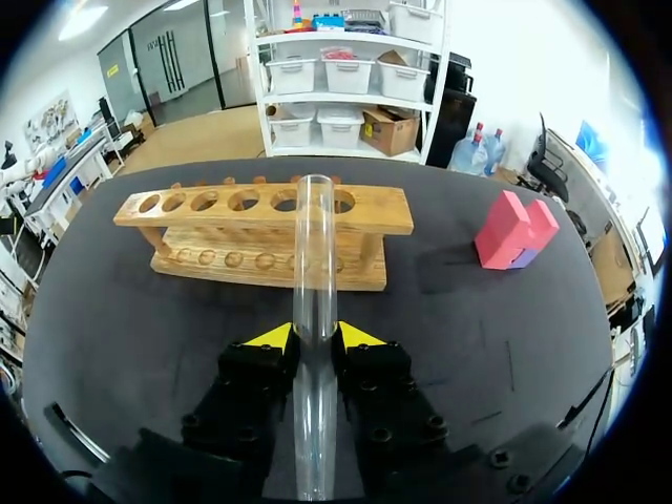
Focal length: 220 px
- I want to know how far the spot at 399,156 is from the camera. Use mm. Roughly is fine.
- 1430 millimeters
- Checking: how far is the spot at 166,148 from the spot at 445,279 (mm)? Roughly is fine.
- 3093 millimeters
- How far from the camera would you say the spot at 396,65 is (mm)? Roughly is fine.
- 884 millimeters
